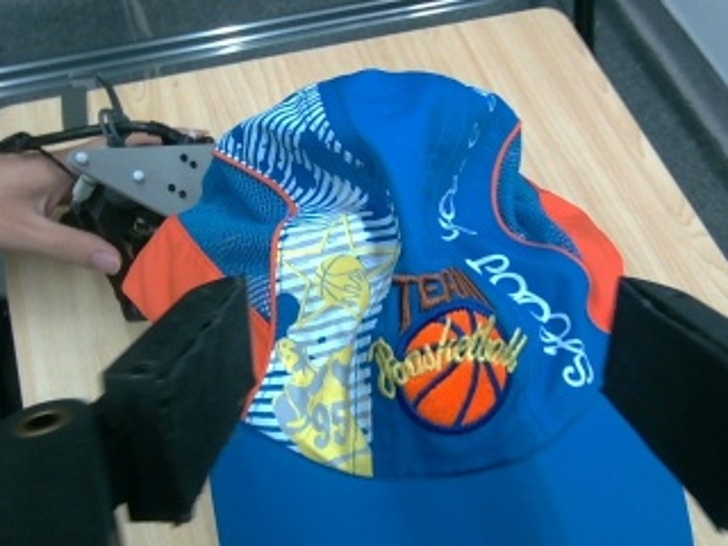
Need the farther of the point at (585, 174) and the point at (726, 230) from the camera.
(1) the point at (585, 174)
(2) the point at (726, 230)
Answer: (2) the point at (726, 230)
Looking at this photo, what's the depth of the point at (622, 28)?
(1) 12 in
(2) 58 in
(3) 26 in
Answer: (2) 58 in
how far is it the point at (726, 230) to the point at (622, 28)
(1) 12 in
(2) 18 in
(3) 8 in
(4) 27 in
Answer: (4) 27 in
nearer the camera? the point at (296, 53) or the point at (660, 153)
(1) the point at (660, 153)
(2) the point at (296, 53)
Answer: (2) the point at (296, 53)
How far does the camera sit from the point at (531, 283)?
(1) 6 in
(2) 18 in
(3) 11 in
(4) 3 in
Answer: (1) 6 in
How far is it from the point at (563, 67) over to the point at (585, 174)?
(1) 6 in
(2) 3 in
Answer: (1) 6 in
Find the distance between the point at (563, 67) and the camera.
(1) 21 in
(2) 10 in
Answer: (1) 21 in
